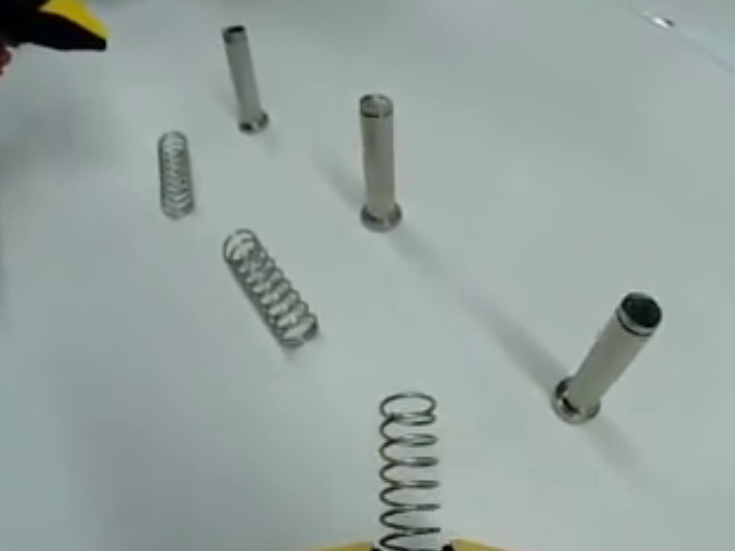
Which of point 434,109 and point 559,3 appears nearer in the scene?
point 434,109

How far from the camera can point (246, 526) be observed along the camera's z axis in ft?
0.451

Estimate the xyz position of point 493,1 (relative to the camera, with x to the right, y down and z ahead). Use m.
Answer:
(0.103, -0.237, 0.372)

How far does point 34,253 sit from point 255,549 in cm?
19.0

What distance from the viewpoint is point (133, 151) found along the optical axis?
0.852 feet

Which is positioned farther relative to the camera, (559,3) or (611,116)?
(559,3)

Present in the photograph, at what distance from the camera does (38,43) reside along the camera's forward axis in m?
0.214

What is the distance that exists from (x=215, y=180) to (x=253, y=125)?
0.136 feet

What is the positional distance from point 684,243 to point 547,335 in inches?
3.67

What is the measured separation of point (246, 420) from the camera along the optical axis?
16.0 centimetres

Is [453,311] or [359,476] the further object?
[453,311]

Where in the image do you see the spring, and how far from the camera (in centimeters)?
(408, 469), 14.7 centimeters

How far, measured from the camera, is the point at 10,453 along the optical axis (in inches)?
6.02

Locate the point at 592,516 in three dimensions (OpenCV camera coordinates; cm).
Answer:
(7.0, 7.4, 13.2)

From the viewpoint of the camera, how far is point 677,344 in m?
0.168

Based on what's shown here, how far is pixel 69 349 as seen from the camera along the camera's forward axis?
0.181m

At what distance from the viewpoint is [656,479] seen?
0.448ft

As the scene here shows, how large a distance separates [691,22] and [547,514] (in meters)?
0.509
